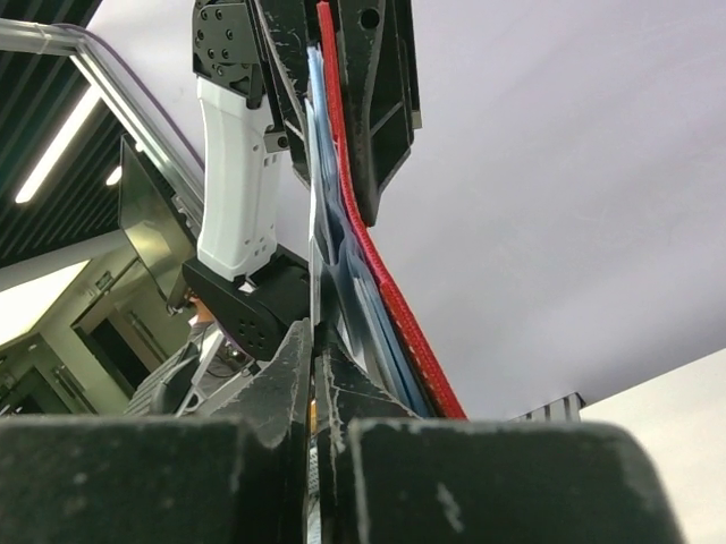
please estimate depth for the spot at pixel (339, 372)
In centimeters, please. 10.0 cm.
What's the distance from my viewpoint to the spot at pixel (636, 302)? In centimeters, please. 66.4 cm.
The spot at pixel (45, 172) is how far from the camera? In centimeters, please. 305.4 cm.
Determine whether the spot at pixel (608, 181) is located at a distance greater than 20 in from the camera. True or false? True.
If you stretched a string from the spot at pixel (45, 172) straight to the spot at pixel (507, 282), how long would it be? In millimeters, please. 3355 mm.
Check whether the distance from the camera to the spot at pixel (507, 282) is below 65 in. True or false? True.
